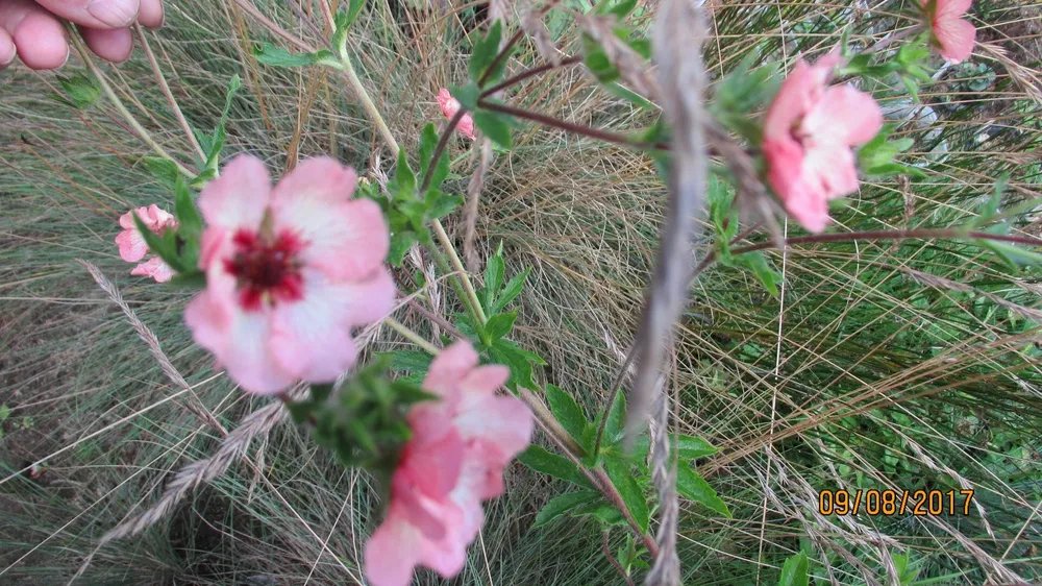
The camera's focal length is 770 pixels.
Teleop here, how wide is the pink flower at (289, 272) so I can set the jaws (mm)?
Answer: about 25 mm
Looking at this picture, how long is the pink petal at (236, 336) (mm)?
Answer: about 13 mm
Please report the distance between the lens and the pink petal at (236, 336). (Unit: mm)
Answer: about 76 mm
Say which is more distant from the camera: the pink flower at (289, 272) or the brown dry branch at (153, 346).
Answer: the brown dry branch
